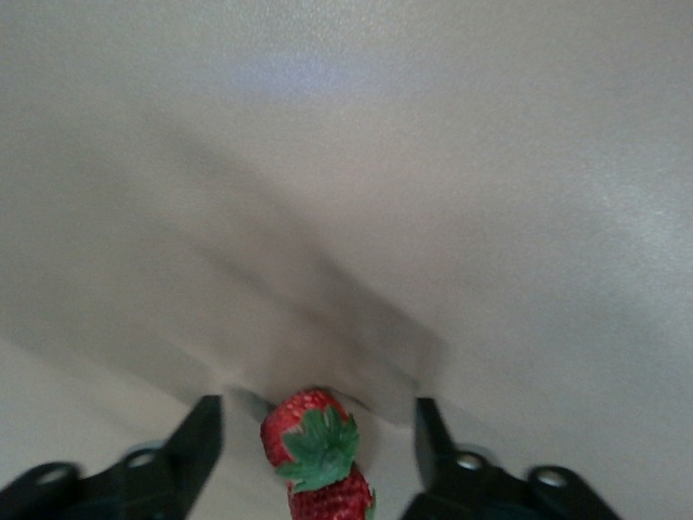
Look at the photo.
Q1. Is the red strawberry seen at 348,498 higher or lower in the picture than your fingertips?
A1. lower

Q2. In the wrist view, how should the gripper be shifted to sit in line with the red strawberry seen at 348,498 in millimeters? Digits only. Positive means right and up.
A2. 10, -21

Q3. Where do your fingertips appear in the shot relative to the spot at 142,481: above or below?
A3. above

